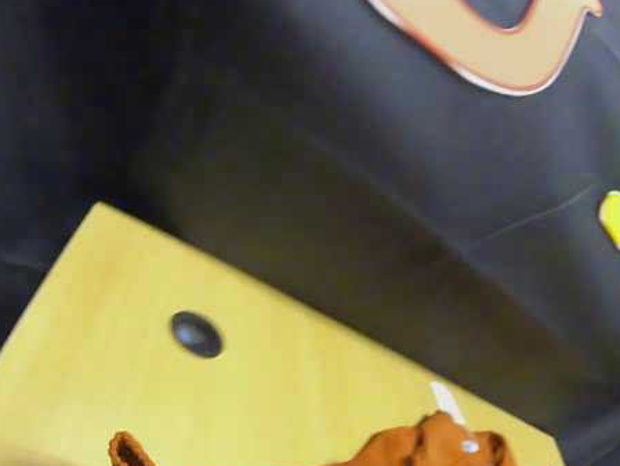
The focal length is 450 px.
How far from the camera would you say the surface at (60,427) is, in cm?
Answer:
19.5 cm
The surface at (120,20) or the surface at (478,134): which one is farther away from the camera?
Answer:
the surface at (478,134)
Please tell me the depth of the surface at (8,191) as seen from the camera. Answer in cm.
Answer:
36.3 cm
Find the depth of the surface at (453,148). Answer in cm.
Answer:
40.8 cm
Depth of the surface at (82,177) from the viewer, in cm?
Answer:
39.0 cm
